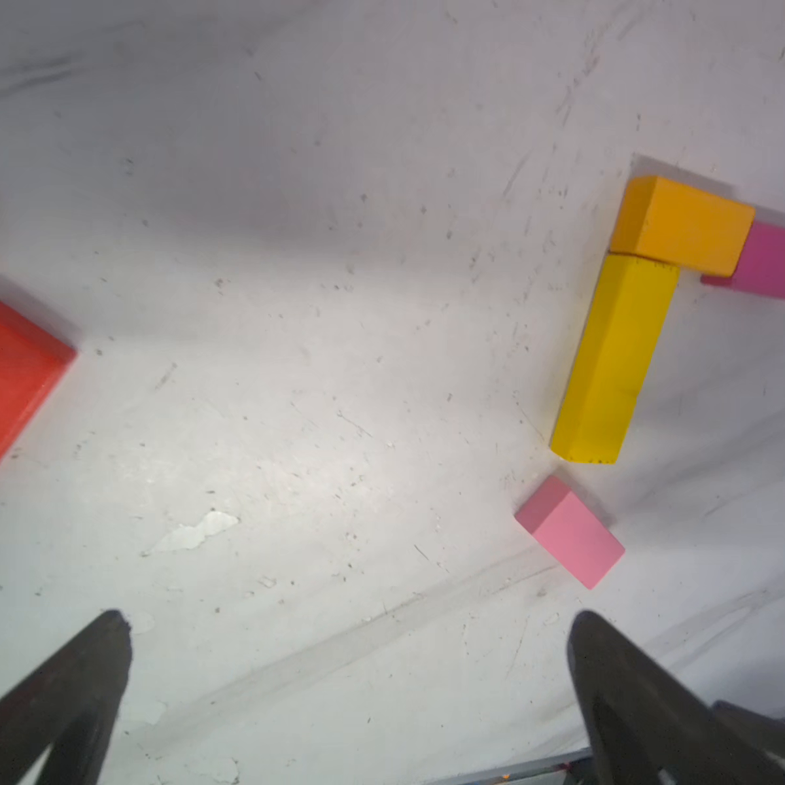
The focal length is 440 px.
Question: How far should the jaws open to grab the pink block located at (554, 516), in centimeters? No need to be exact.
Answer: around 3 centimeters

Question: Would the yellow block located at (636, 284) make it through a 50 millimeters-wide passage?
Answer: yep

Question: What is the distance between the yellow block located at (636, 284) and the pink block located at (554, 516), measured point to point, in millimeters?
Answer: around 107 millimeters

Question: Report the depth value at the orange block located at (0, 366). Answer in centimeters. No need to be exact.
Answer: around 14 centimeters

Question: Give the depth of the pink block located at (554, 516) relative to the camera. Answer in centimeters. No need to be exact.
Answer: around 22 centimeters

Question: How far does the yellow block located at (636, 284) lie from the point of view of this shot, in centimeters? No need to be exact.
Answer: around 19 centimeters

